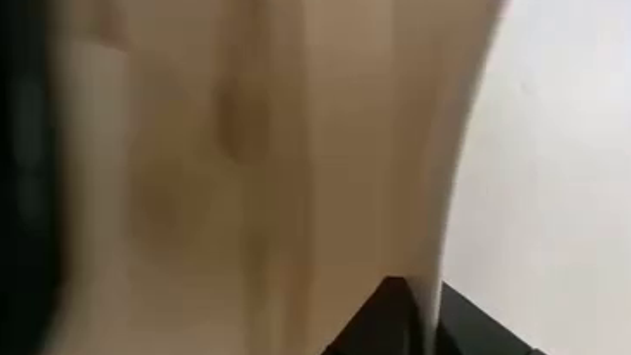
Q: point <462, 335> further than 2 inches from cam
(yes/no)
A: yes
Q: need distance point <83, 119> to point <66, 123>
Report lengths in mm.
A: 5 millimeters
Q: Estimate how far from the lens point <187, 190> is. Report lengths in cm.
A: 18.9 centimeters
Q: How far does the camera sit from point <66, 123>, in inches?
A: 6.5 inches
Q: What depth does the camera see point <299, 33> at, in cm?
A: 20.2 centimeters
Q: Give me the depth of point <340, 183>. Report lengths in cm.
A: 21.0 centimeters
